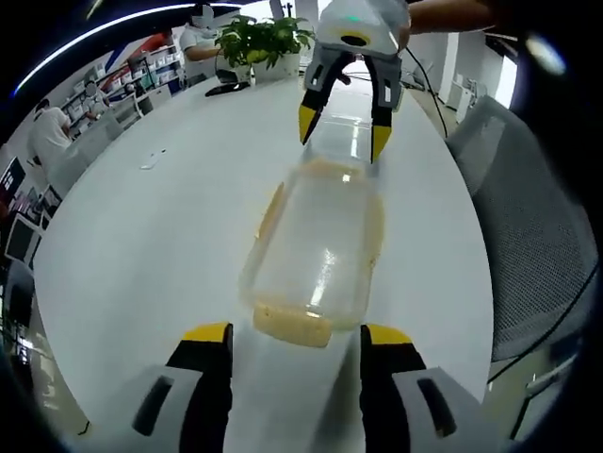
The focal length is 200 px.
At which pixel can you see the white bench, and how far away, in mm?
[141,245], 199 mm

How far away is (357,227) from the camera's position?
0.200 meters

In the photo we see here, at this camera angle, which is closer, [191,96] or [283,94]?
[283,94]

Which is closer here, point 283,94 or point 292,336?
point 292,336

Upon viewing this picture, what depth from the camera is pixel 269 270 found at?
7.00 inches

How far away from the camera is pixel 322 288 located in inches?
6.54

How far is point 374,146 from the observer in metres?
0.193

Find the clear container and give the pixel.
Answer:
(316, 255)

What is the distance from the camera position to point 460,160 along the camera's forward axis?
300 millimetres

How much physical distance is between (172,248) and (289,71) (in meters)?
0.770

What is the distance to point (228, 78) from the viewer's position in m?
0.632

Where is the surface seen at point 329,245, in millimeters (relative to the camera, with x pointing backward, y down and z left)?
(-189, 12, -30)

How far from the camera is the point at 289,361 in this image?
0.132 m

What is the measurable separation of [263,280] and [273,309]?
2.8cm

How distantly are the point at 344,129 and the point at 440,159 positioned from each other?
19.1 centimetres

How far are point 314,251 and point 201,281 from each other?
11.3 centimetres

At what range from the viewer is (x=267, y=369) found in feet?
0.423

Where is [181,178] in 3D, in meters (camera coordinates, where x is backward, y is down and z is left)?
(-0.266, -0.086, 0.183)

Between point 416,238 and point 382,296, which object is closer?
point 382,296
